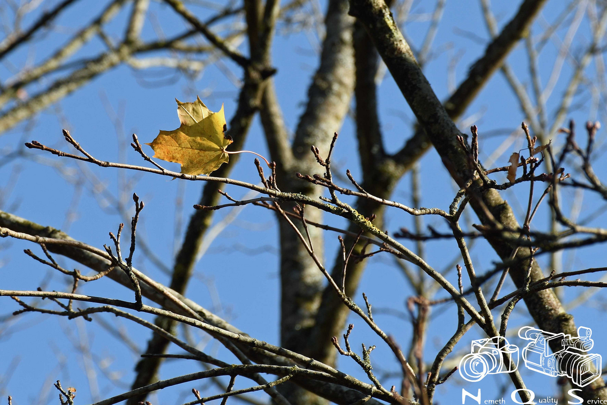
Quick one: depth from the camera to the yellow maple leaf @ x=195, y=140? About 81.7 cm from the camera.
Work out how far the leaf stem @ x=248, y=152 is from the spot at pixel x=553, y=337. About 52.2 cm.
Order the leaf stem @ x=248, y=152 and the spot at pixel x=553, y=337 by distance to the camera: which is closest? The leaf stem @ x=248, y=152 is closer to the camera.
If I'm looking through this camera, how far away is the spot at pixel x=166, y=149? It's about 80.3 cm away.
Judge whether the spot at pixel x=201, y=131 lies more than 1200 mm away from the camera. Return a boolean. False
